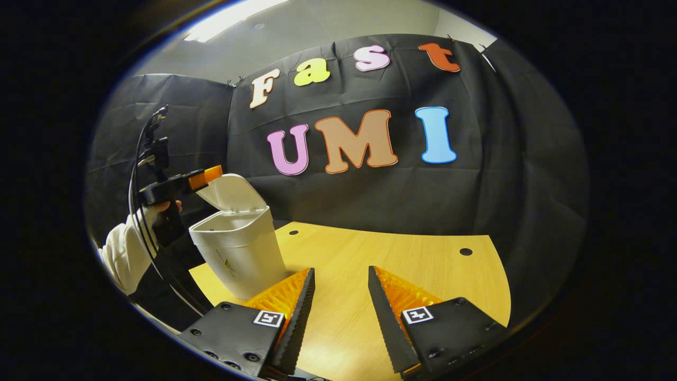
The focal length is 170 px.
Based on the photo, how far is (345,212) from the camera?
33.66 inches

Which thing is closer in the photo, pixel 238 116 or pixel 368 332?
pixel 368 332

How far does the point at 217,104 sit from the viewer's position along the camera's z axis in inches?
32.98

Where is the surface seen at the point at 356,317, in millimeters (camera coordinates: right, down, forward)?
(42, 286, 320)

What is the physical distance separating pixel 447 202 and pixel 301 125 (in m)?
0.83

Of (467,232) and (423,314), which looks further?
(467,232)

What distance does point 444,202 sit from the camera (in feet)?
2.16

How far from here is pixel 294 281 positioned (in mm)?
123

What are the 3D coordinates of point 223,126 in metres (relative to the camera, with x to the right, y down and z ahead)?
(-0.836, -0.667, 0.946)

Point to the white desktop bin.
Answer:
(238, 254)

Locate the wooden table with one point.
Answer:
(402, 264)

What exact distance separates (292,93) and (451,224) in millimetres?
1134

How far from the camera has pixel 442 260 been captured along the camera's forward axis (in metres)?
0.49

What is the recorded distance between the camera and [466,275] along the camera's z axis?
0.38m

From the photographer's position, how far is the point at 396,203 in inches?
29.33

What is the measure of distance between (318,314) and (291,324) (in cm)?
34.6

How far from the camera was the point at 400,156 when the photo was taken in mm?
681

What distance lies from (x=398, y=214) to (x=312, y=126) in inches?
24.93

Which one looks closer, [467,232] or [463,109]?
[463,109]
